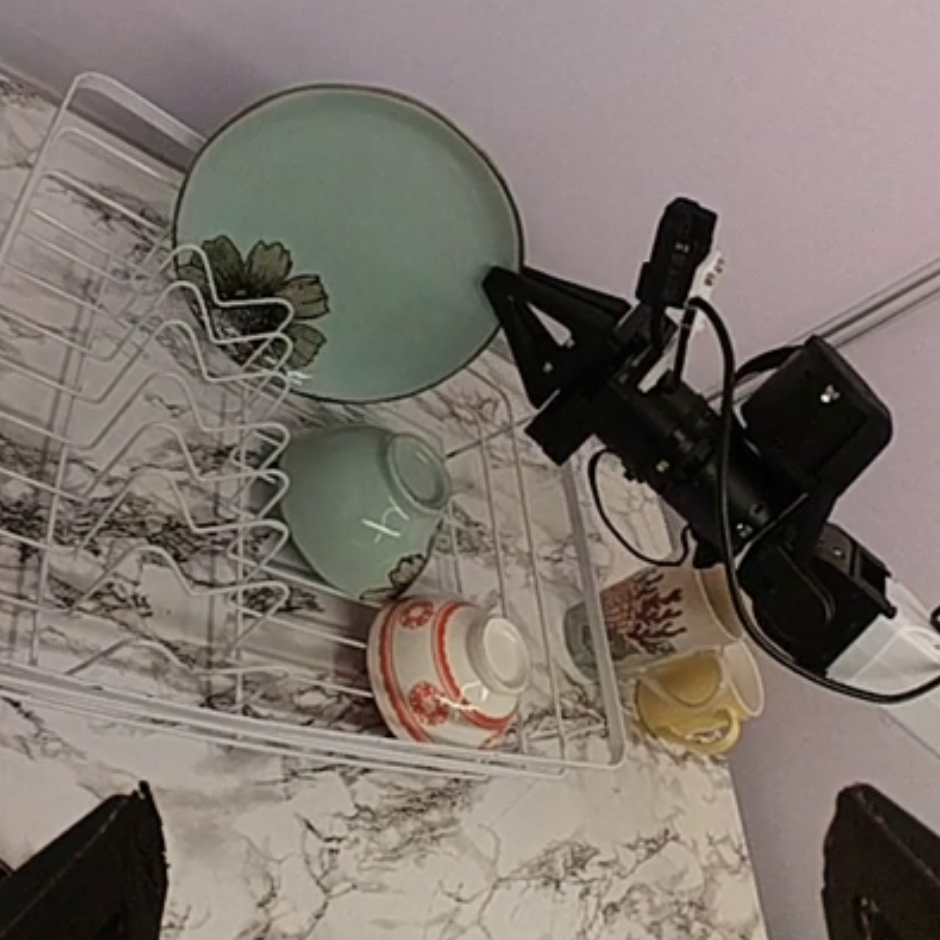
1. Which direction, right or left, in the camera's frame, would you tell someone to slide the gripper so it sits level with the smooth pale green cup side to side?
left
2. If the smooth pale green cup slid straight away from the gripper, which way would it move across this image, left or right?
left
